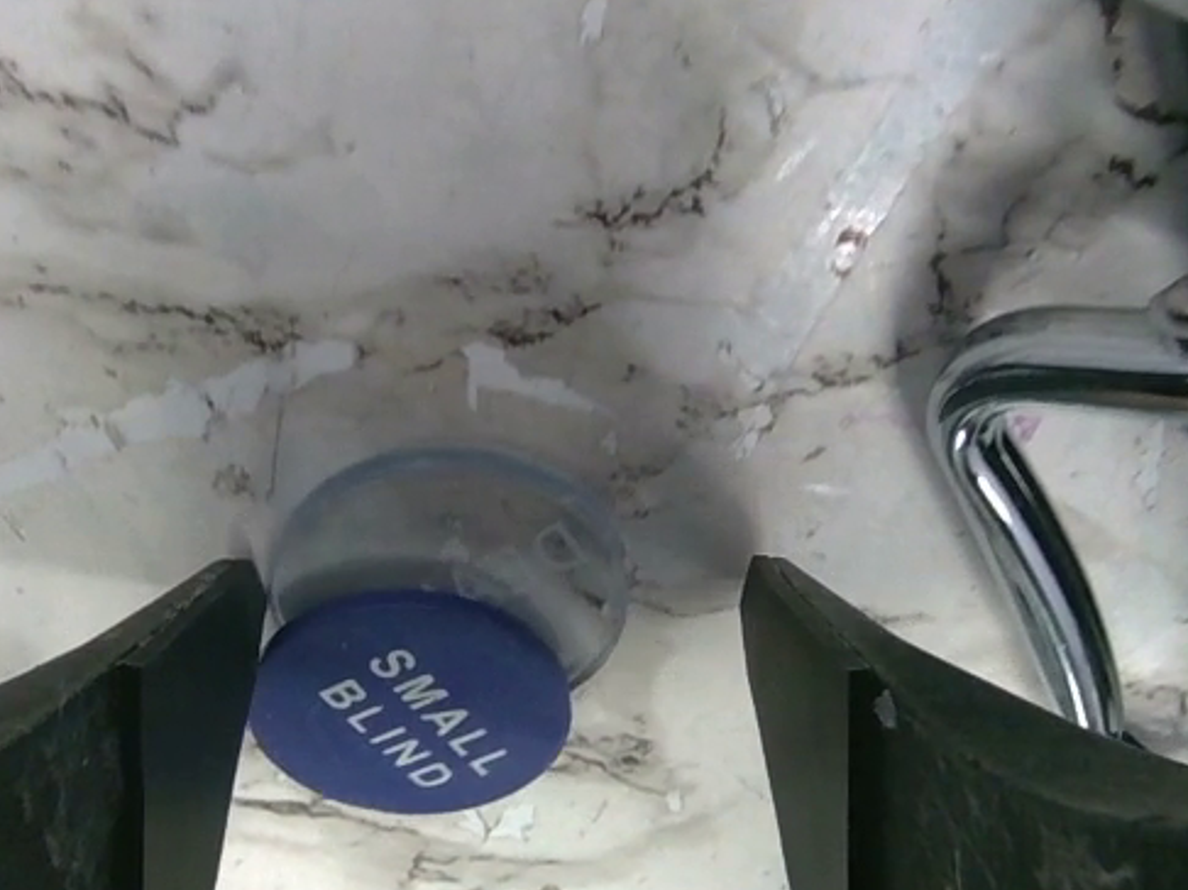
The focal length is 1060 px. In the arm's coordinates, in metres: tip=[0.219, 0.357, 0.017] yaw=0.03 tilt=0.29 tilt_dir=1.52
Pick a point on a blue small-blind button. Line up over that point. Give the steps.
Blue small-blind button: at (411, 707)
Where the gripper would land: (506, 577)
Error right in the image ~ -0.014 m
Error up in the image ~ -0.018 m
Image right, in the arm's axes = (cos(yaw), sin(yaw)) = (cos(0.03), sin(0.03)) = (1.000, 0.030)
Image up, in the arm's axes = (-sin(yaw), cos(yaw)) = (-0.030, 1.000)
Move = error right * image right + error up * image up = -0.014 * (1.000, 0.030) + (-0.018) * (-0.030, 1.000) = (-0.013, -0.018) m
Goal = tip + move = (0.219, 0.357) + (-0.013, -0.018) = (0.206, 0.339) m
Length of the move = sqrt((-0.013)**2 + (-0.018)**2) = 0.022 m
Lined up before moving (within 0.02 m)? 0.022 >= 0.02, so no
